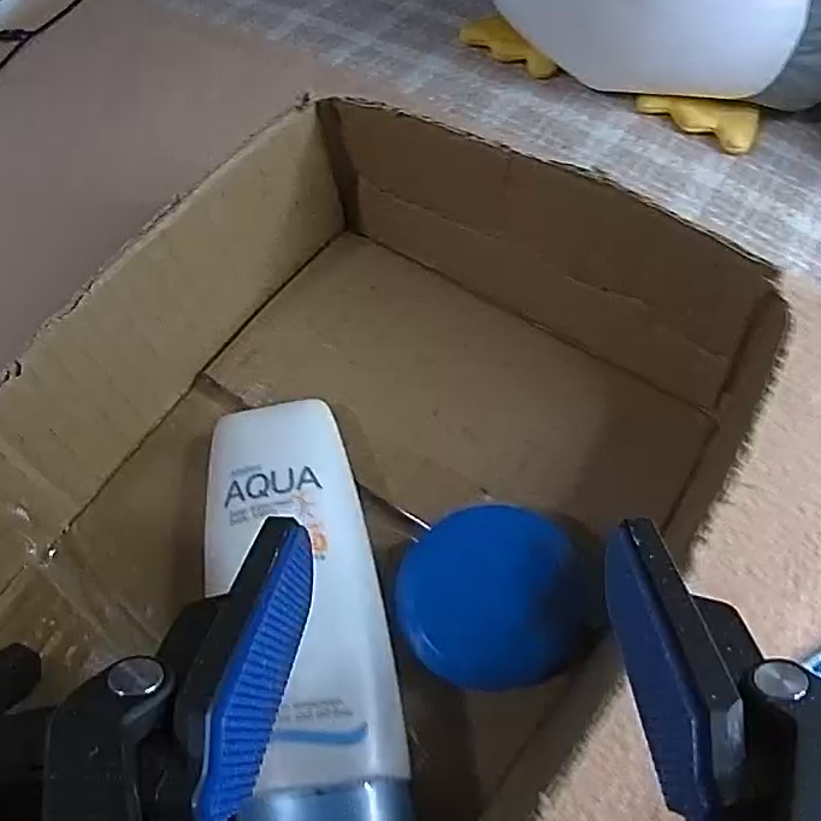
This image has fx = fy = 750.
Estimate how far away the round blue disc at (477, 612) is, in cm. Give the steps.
Actual size ≈ 4.8 cm
Endpoints: (418, 658), (569, 542)
Apparent size = √((569 − 418)² + (658 − 542)²) = 190 px
Distance from the camera = focal length × actual size / apparent size = 750 × 4.8 / 190 = 18.9 cm
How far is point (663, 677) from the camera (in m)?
0.078
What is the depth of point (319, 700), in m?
0.154
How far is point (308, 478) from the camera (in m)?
0.194
